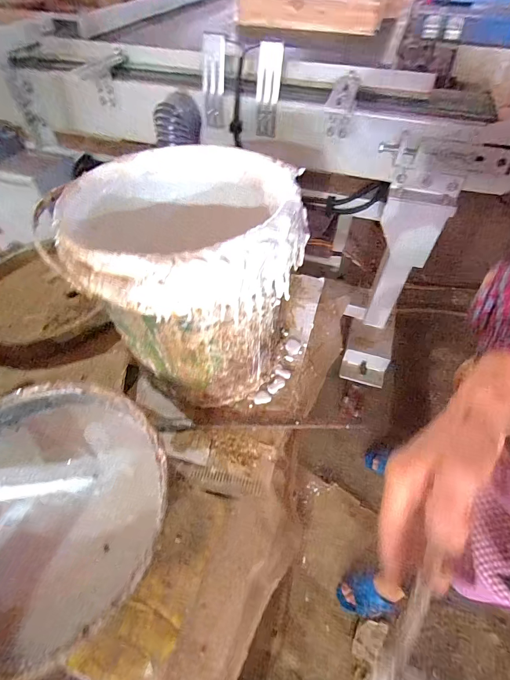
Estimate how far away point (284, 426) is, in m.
0.47
